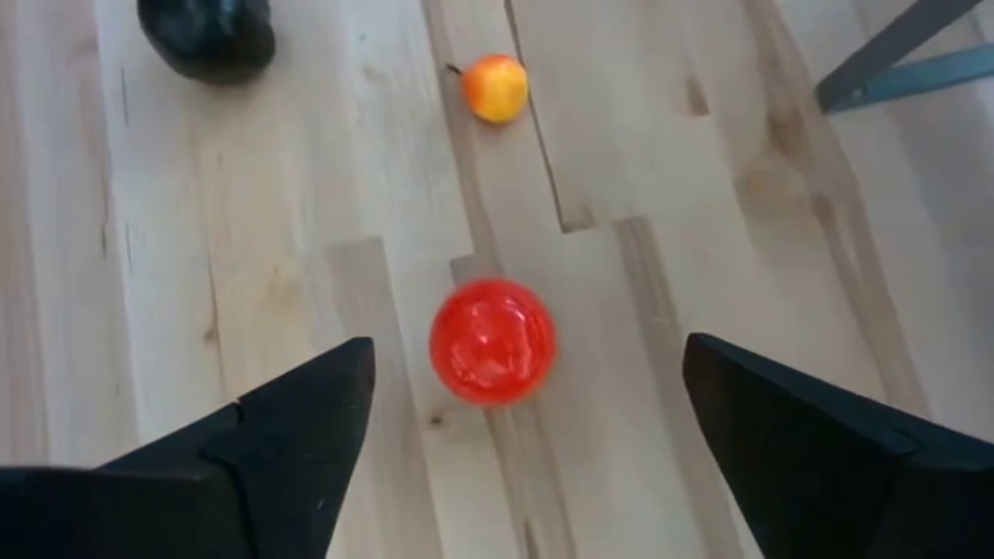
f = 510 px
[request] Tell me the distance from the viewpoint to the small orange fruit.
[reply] 23.6 cm.
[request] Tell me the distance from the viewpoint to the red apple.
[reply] 20.6 cm.
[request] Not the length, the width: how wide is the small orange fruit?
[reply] 3.2 cm.
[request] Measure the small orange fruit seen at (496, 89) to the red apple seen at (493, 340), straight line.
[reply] 11.7 cm.
